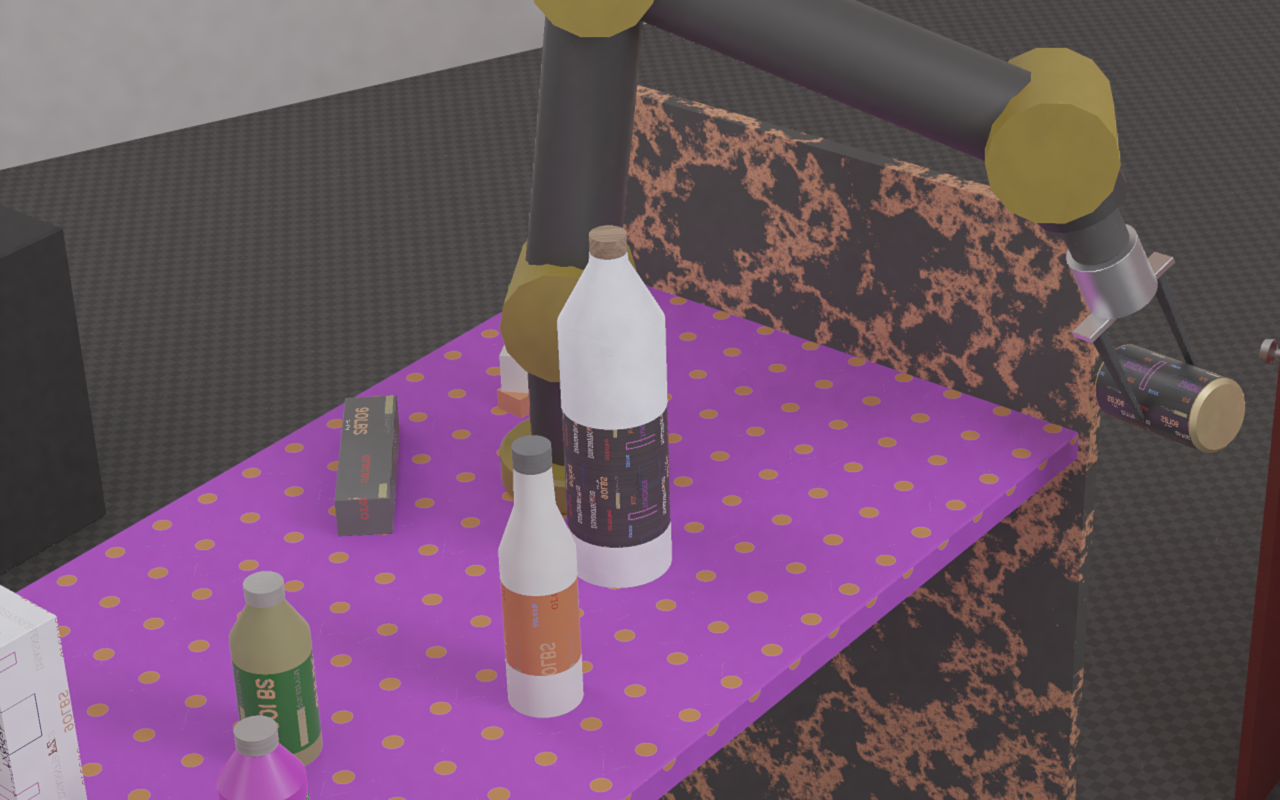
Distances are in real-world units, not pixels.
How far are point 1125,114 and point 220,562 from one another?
2.862 m

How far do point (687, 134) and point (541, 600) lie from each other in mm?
714

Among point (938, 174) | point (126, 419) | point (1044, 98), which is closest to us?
point (1044, 98)

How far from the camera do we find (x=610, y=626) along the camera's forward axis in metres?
2.190

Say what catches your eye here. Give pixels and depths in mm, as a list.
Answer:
- bottle [539, 591]: 2025 mm

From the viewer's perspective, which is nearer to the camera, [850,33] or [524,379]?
[850,33]

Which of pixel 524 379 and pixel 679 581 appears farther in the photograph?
pixel 524 379

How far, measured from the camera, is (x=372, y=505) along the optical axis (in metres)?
2.308

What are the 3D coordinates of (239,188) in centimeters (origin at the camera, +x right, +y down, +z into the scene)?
(-69.9, -36.9, 462.5)

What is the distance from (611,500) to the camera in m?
2.197

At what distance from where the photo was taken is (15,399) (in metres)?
3.498

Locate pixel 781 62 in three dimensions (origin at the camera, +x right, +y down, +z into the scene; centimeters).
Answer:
(11.3, -26.9, 211.5)

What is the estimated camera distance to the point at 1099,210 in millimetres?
2129

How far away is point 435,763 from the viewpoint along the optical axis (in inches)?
80.19

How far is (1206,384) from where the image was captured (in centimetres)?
223.3

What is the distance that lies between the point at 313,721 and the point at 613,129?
546 mm

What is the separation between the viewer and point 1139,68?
16.303ft

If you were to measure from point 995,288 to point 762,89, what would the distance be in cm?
254.9
